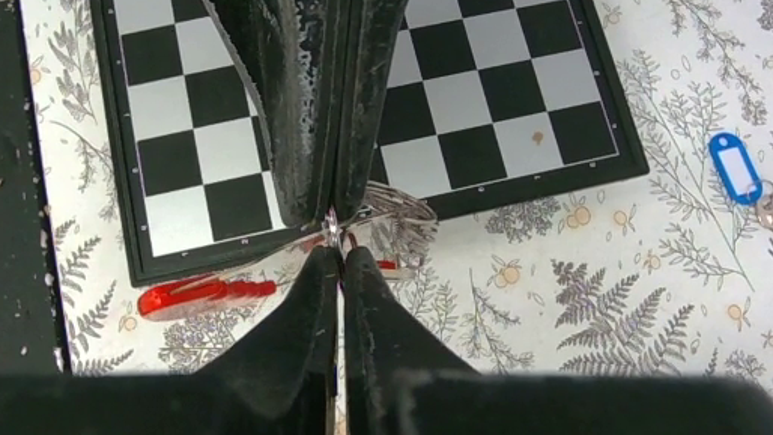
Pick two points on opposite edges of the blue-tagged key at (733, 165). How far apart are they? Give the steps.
True size ≈ 4.9 cm
Endpoints: (719, 133), (752, 204)
Apparent size = √((752 - 719)² + (204 - 133)²) = 78 px
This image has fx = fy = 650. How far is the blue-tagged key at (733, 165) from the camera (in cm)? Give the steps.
Depth = focal length · true size / apparent size = 650 · 4.9 / 78 = 40.8 cm
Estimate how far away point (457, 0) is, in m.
0.418
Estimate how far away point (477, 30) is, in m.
0.413
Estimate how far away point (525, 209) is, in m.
0.409
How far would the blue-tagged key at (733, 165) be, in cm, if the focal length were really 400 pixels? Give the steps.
Depth = focal length · true size / apparent size = 400 · 4.9 / 78 = 25.1 cm
